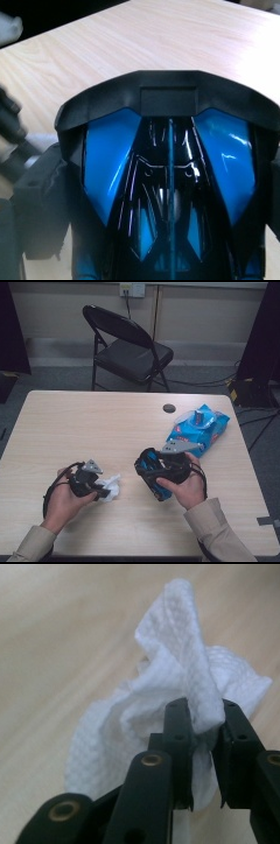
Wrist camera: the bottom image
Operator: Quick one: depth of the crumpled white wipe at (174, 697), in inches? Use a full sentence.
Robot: The crumpled white wipe at (174, 697) is at a depth of 4.0 in.
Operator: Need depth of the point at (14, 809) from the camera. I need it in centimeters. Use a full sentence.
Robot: Seen from the camera, the point at (14, 809) lies at a depth of 10.9 cm.
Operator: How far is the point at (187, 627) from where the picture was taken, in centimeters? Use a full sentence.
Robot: Seen from the camera, the point at (187, 627) lies at a depth of 10.0 cm.
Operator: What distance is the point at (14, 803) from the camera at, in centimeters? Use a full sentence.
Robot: The estimated depth of the point at (14, 803) from the camera is 11.0 cm.
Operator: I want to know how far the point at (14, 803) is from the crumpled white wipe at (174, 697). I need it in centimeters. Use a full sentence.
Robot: The real-world distance between the point at (14, 803) and the crumpled white wipe at (174, 697) is approximately 7.7 cm.
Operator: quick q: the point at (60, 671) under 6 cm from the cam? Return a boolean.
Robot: false
